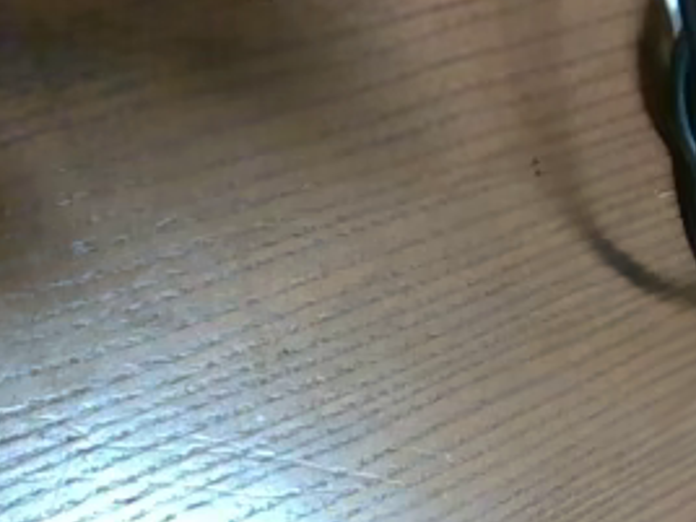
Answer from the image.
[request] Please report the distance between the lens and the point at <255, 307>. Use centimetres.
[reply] Maybe 15.6 centimetres.
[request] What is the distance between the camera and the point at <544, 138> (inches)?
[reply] Depth: 7.0 inches.
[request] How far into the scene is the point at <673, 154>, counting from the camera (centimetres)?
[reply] The point at <673, 154> sits about 19.3 centimetres away.
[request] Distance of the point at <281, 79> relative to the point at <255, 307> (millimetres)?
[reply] I'd say 41 millimetres.
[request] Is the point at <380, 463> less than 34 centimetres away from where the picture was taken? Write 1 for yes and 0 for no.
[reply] 1
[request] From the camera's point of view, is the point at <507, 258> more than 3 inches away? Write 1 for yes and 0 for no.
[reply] 1
